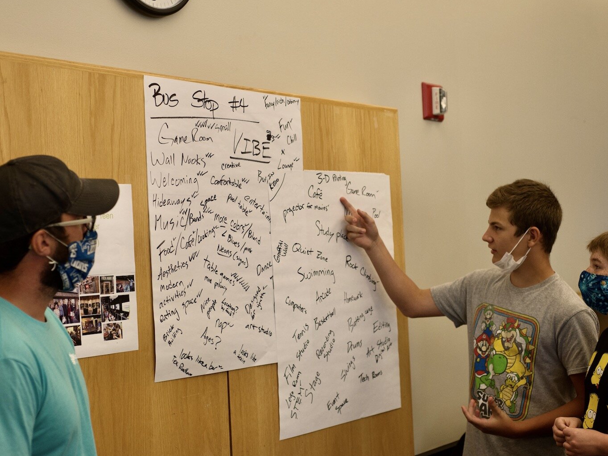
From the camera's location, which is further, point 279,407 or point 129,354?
point 279,407

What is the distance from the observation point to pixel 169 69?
1.88 meters

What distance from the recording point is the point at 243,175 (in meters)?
1.92

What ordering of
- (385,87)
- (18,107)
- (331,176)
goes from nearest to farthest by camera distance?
(18,107), (331,176), (385,87)

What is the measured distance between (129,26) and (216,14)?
346 millimetres

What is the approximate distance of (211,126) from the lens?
1.84 meters

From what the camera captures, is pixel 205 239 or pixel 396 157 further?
pixel 396 157

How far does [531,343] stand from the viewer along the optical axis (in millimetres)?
1925

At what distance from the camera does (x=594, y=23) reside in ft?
12.8

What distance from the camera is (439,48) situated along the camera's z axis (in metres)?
2.85

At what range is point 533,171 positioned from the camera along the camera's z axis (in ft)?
11.0

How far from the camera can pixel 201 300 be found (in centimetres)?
179

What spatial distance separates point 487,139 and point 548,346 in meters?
1.48

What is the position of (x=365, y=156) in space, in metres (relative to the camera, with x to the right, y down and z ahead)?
(0.25, -0.29, 2.32)

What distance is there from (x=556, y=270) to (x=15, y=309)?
3122mm

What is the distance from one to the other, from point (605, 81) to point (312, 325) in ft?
10.3

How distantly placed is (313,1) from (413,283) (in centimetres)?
122

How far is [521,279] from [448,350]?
0.89m

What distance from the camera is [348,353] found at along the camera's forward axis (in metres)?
2.21

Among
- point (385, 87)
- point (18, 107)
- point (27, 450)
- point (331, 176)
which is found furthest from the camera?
point (385, 87)

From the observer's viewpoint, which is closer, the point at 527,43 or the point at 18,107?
the point at 18,107

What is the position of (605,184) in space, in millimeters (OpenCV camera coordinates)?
(2087, -301, 3926)

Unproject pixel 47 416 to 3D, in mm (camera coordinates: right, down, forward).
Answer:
(-505, 371, 1109)
